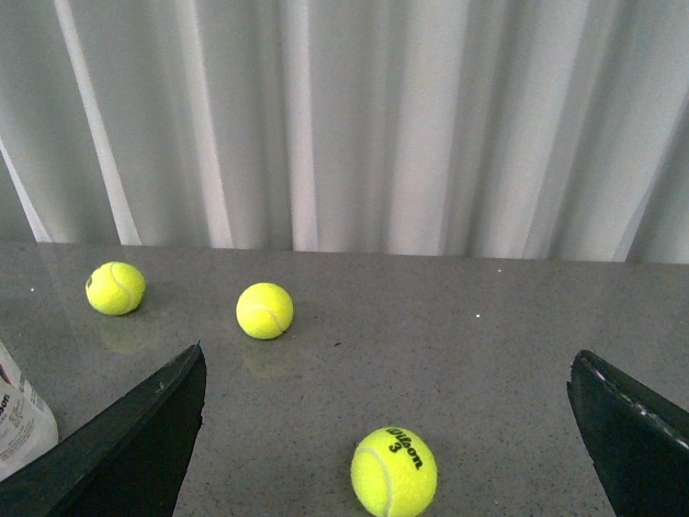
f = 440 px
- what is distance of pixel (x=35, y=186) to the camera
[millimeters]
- 675 millimeters.
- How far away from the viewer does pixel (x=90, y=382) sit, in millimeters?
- 467 millimeters.
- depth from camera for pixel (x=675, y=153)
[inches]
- 25.9 inches.
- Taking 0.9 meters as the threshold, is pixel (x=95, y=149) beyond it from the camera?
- Nope.
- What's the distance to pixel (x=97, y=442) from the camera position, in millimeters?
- 68 millimeters.
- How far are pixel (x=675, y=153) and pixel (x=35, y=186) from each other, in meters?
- 0.985 meters.
